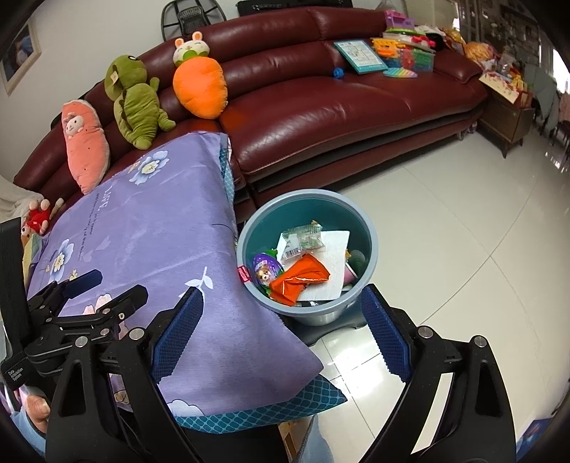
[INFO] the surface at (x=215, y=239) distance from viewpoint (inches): 12.4
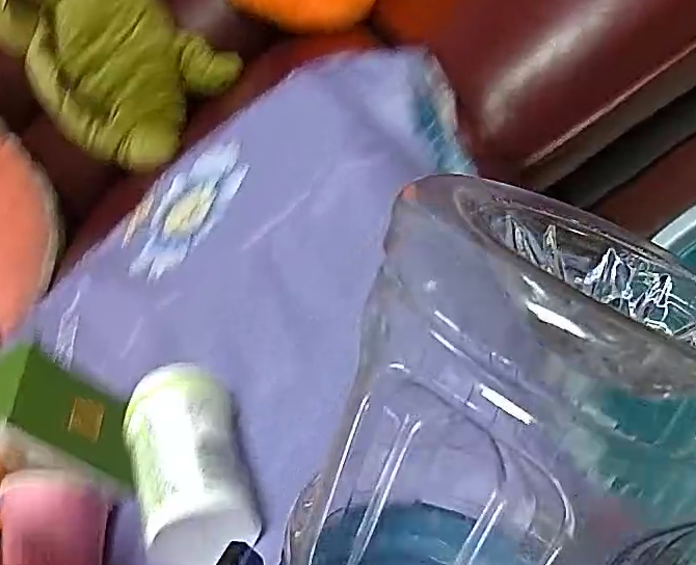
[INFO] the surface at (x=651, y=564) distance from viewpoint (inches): 2.4
